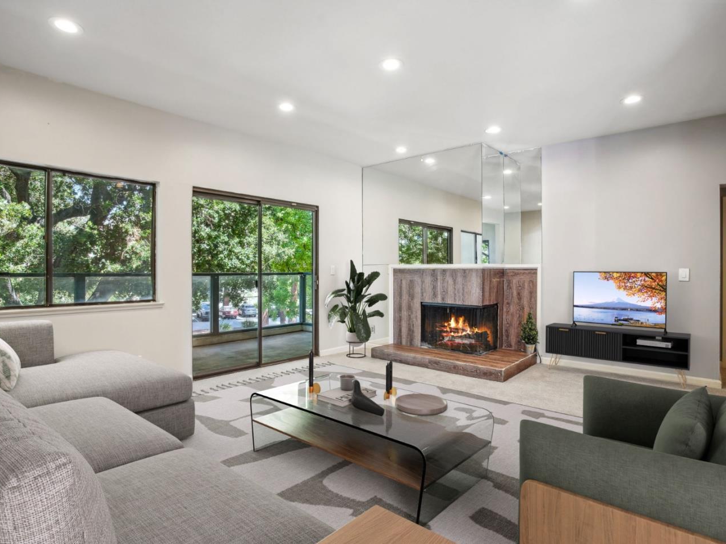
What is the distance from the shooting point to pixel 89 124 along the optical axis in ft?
12.2

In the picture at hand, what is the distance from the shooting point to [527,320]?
5298mm

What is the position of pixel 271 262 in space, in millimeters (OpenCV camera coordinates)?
(-1119, -111, 5150)

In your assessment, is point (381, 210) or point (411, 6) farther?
point (381, 210)

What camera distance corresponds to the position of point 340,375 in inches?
121

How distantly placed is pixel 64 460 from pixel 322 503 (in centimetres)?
159

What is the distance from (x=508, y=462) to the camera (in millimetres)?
2492

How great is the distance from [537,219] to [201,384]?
4430 millimetres

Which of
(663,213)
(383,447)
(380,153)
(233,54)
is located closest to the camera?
(383,447)

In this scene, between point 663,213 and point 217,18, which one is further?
point 663,213

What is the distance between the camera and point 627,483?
3.88 ft

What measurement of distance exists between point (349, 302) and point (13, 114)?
389cm

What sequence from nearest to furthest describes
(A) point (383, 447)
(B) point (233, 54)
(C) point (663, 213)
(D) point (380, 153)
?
(A) point (383, 447)
(B) point (233, 54)
(C) point (663, 213)
(D) point (380, 153)

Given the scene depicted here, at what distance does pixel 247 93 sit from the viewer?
12.3 ft

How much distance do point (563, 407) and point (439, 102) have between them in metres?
2.93

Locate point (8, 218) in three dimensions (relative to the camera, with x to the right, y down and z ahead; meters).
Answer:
(-2.84, -0.43, 3.39)

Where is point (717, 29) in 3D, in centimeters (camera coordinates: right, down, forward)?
(230, -157, 271)

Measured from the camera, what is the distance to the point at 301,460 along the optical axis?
8.27 feet

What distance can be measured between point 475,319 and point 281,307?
2.46 m

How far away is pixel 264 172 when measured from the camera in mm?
5037

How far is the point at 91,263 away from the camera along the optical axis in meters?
3.82

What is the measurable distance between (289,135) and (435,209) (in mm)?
2159

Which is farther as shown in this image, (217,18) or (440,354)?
(440,354)
